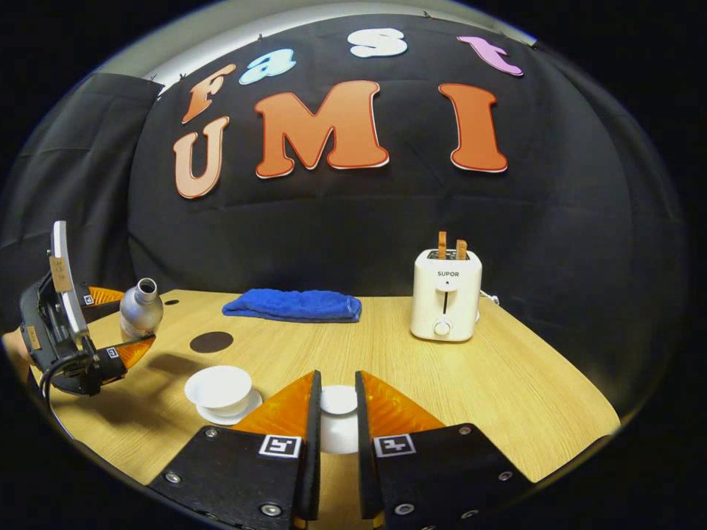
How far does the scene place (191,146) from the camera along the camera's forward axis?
1.988 feet

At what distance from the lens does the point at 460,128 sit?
1.390 feet

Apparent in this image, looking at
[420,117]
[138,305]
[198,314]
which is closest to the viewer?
[138,305]

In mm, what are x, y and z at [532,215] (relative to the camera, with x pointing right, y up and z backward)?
(451, 143, -451)

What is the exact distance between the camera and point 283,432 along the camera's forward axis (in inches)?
2.95

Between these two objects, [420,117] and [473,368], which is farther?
[420,117]

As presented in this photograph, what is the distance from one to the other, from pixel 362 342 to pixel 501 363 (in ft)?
0.85

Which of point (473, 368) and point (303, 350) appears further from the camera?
point (303, 350)

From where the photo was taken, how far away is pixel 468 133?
0.42 meters

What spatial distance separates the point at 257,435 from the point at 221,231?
74.1 centimetres

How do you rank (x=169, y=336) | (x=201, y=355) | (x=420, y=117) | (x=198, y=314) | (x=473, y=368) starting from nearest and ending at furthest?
(x=473, y=368) < (x=201, y=355) < (x=169, y=336) < (x=420, y=117) < (x=198, y=314)

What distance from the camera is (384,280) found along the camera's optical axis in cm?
63.3

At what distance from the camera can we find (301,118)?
1.679ft

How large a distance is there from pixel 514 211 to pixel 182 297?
1072 mm

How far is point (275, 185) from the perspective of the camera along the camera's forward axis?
23.45 inches

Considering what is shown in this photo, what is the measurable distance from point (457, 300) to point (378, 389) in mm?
287

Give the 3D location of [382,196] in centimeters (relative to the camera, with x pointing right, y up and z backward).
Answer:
(7.3, 19.0, -54.8)

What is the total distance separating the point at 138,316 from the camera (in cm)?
19.0

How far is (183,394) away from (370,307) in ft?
1.61

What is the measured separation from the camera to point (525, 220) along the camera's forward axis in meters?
0.46

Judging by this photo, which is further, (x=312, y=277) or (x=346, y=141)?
(x=312, y=277)

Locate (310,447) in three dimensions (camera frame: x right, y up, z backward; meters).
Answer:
(-0.015, -0.084, -0.066)

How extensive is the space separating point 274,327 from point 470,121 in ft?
2.39
